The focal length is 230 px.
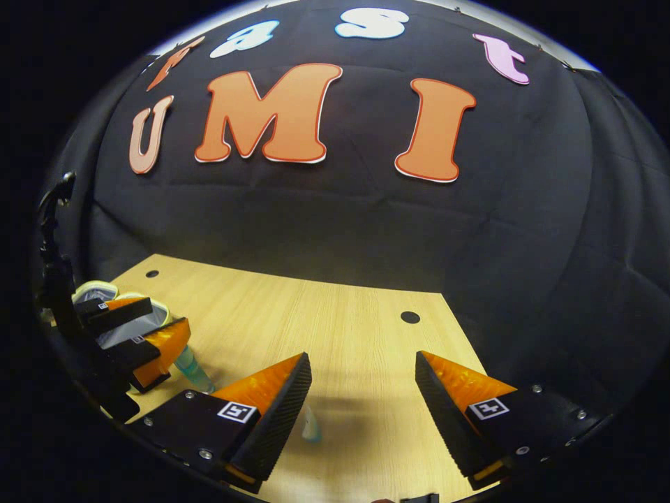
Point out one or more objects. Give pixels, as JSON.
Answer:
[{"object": "teal bottle", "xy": [194, 371]}]

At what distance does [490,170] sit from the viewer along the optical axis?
438 millimetres

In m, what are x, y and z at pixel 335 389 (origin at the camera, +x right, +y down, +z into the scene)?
(-0.006, 0.275, 0.327)

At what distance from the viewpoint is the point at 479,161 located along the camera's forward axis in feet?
1.418

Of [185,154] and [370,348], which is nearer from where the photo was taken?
[370,348]

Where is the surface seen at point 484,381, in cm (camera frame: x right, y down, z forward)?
(7.8, 7.9, 8.1)

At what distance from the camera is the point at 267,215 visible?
578 mm

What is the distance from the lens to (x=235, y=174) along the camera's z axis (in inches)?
20.38

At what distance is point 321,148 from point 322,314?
449 mm

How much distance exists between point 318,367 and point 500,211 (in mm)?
633

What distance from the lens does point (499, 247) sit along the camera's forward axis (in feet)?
1.793

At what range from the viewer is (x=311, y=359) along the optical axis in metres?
0.396

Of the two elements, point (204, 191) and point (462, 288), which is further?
point (462, 288)

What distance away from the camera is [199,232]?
628 millimetres

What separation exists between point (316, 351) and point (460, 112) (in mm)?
697

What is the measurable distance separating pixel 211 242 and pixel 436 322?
28.27 inches

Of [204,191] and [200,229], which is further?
[200,229]

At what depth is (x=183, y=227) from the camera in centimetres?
62.3
